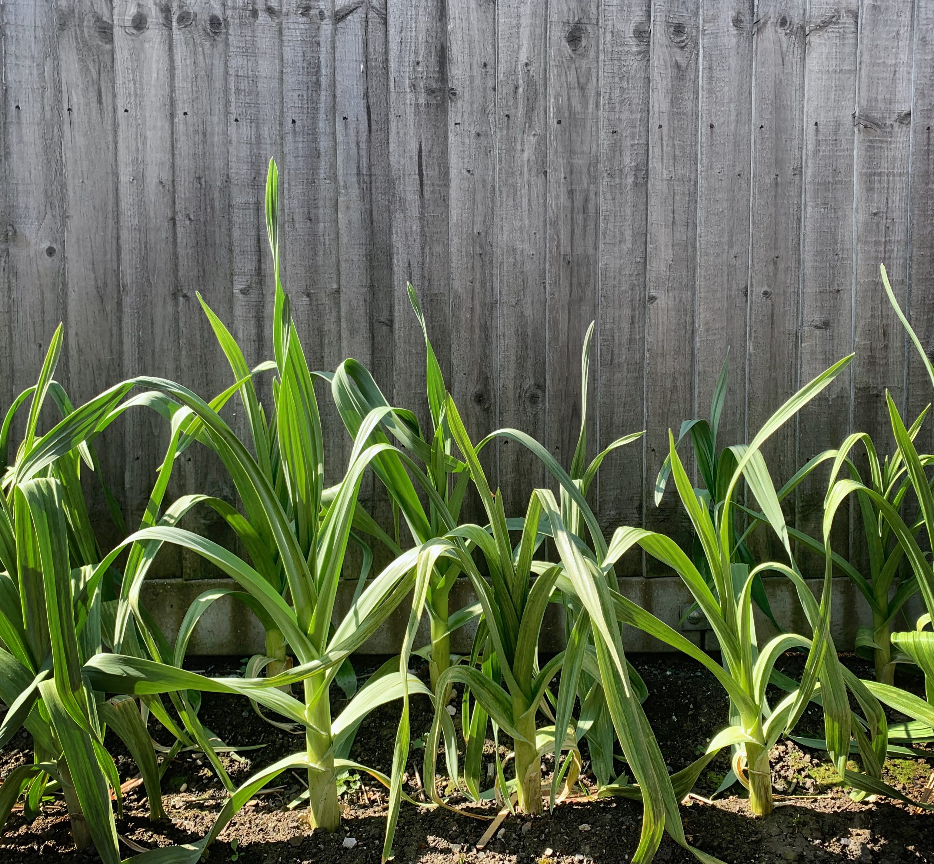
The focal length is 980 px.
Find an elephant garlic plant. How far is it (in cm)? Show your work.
Position in the image: (741, 624)
Endpoints: (670, 433), (856, 788)
Apparent size = √((856 − 670)² + (788 − 433)²) = 401 px
Real size ≈ 56.5 cm
Depth = focal length × real size ÷ apparent size = 980 × 56.5 ÷ 401 = 138.1 cm
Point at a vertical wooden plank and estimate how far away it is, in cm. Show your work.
Position in the image: (200, 234)
Endpoints: (200, 0), (205, 570)
Apparent size = √((205 − 200)² + (570 − 0)²) = 570 px
Real size ≈ 114.9 cm
Depth = focal length × real size ÷ apparent size = 980 × 114.9 ÷ 570 = 197.5 cm
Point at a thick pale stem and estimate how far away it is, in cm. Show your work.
Position in the image: (323, 759)
Endpoints: (316, 675), (325, 830)
Apparent size = √((325 − 316)² + (830 − 675)²) = 155 px
Real size ≈ 22.3 cm
Depth = focal length × real size ÷ apparent size = 980 × 22.3 ÷ 155 = 141.0 cm
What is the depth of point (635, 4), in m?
1.98
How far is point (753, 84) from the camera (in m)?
2.00
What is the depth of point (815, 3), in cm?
199.0
